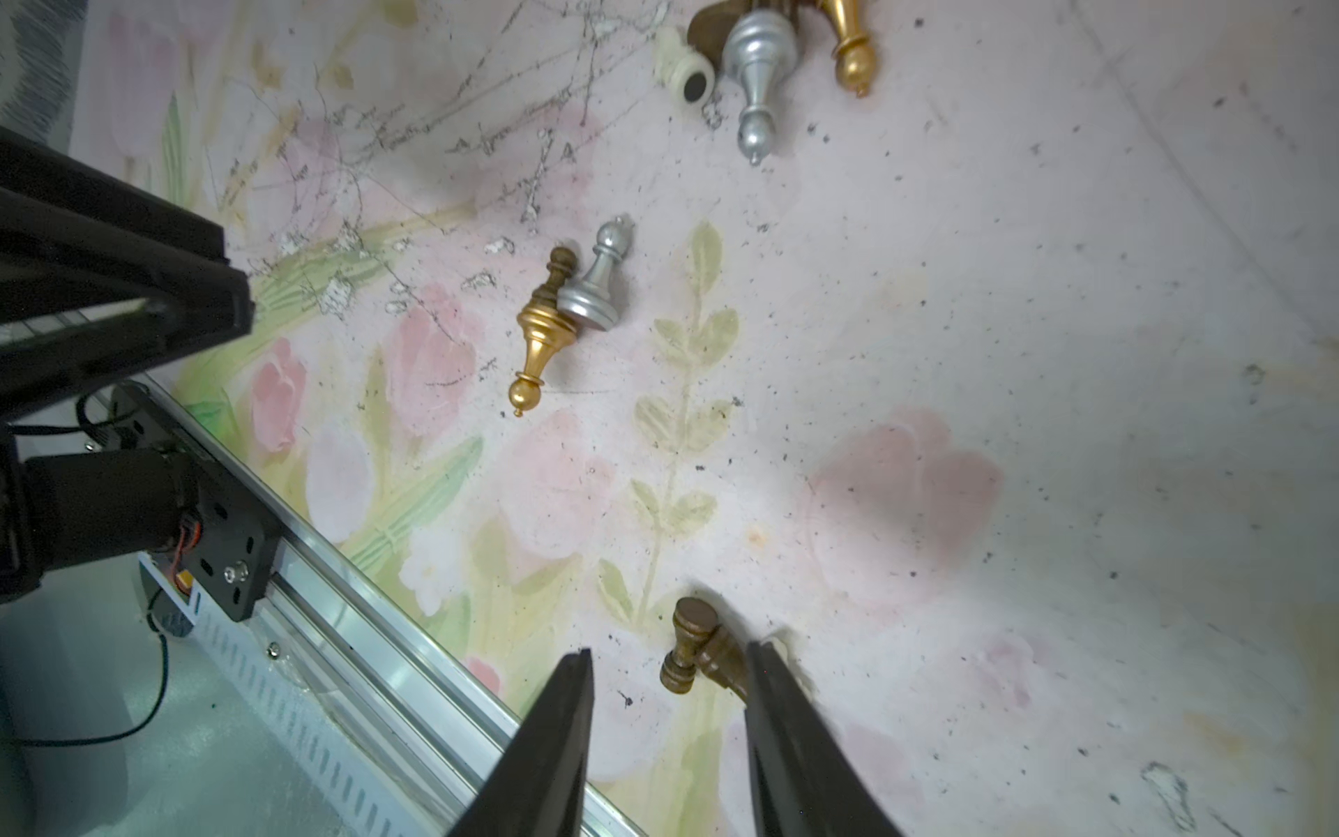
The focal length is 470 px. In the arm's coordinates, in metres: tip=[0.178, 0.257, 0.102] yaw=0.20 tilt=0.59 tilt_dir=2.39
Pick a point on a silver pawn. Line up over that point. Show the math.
Silver pawn: at (583, 298)
Where the gripper would land: (751, 553)
Gap right in the picture ≈ -0.059 m
Gap up in the picture ≈ 0.091 m
Picture right, in the arm's axes = (cos(yaw), sin(yaw)) = (cos(0.20), sin(0.20)) = (0.980, 0.199)
Picture up, in the arm's axes = (-sin(yaw), cos(yaw)) = (-0.199, 0.980)
Move = gap right * picture right + gap up * picture up = -0.059 * (0.980, 0.199) + 0.091 * (-0.199, 0.980) = (-0.076, 0.077) m
Target = tip + move = (0.178, 0.257) + (-0.076, 0.077) = (0.102, 0.334) m
Distance to move = sqrt((-0.076)^2 + 0.077^2) = 0.108 m
Lined up before moving (within 0.02 m)? 0.108 >= 0.02, so no
